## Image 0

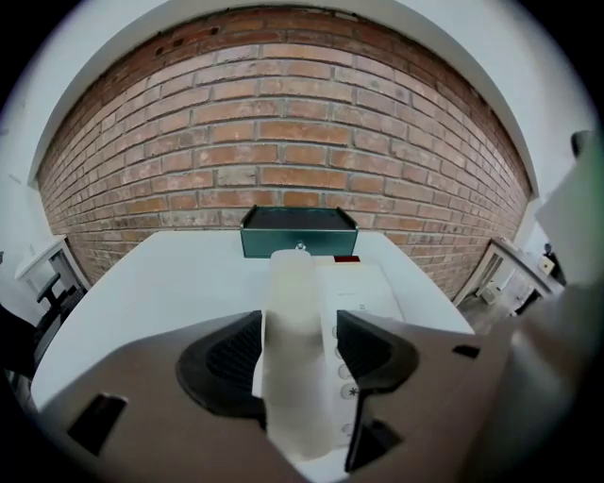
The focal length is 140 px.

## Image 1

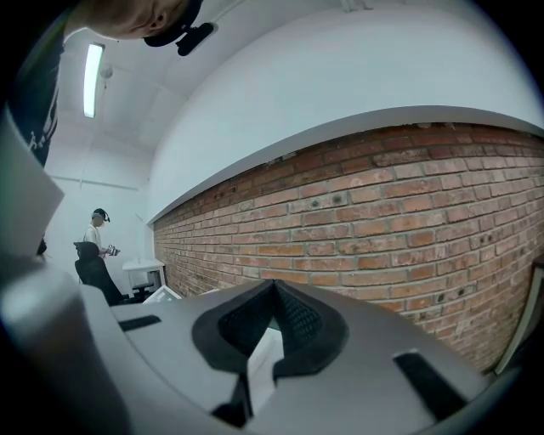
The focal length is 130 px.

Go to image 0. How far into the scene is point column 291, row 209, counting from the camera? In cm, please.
39.1 cm.
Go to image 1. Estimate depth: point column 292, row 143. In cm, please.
44.2 cm.
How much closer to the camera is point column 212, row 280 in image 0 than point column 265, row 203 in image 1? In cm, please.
37.2 cm.
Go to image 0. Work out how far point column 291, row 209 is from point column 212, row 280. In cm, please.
26.4 cm.
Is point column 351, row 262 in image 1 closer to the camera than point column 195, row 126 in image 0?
No.
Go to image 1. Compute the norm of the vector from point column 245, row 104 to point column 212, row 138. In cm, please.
28.0 cm.
